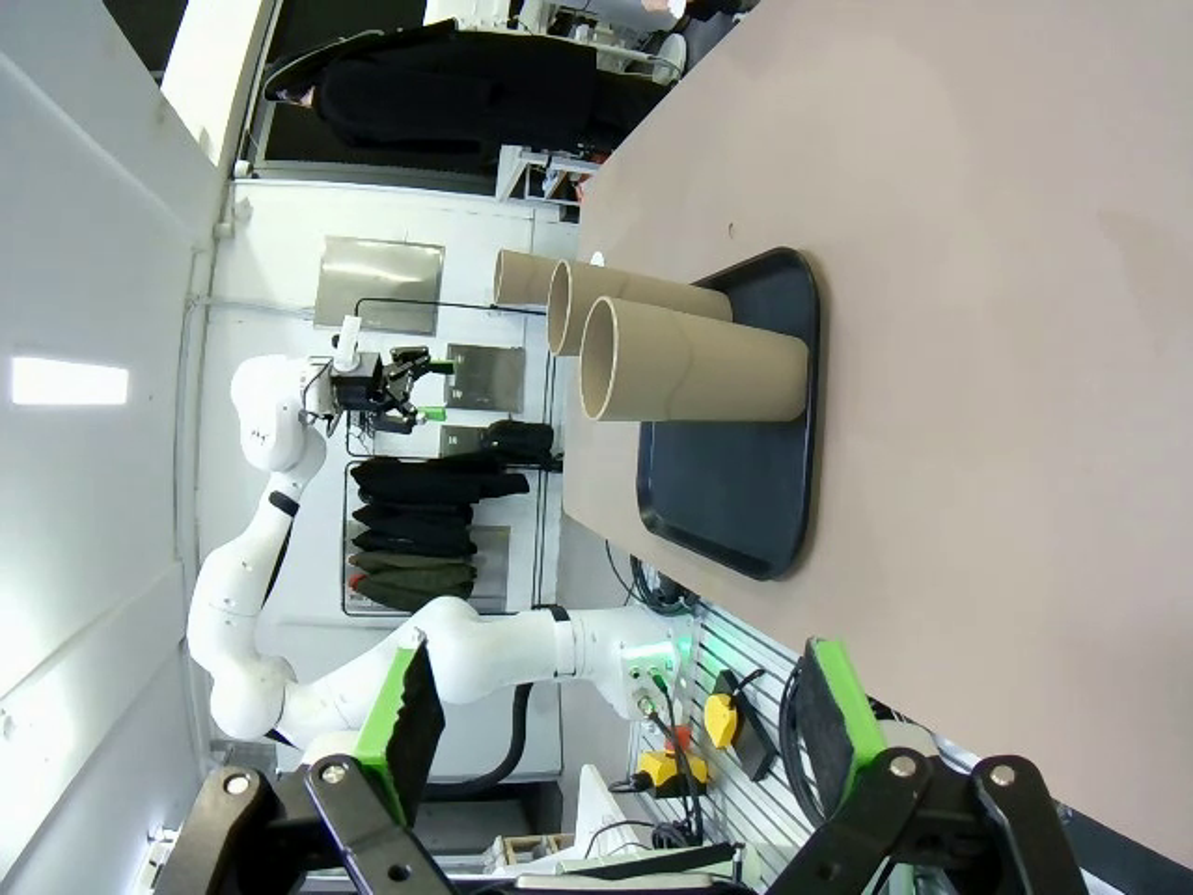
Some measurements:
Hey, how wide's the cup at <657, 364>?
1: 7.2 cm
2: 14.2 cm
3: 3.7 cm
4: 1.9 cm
1

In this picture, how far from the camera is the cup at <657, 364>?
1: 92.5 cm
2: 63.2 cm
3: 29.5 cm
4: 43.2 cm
4

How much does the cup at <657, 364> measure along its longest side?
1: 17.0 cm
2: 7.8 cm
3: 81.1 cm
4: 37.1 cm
1

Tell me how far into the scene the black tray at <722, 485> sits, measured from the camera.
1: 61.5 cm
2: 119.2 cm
1

